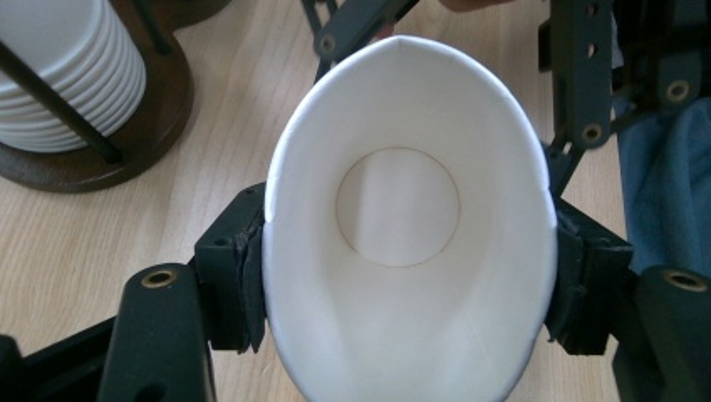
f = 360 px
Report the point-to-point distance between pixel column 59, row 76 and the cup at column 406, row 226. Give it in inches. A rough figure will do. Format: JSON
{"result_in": 5}
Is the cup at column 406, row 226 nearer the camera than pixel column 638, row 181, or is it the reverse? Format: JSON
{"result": "cup at column 406, row 226"}
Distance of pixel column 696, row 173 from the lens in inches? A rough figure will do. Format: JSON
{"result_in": 9}
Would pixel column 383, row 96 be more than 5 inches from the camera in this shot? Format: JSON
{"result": false}
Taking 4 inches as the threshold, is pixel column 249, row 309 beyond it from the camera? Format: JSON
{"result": false}
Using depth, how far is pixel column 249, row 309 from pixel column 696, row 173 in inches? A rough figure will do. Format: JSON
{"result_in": 11}
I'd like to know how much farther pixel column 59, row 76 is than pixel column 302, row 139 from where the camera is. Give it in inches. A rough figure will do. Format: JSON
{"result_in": 2}
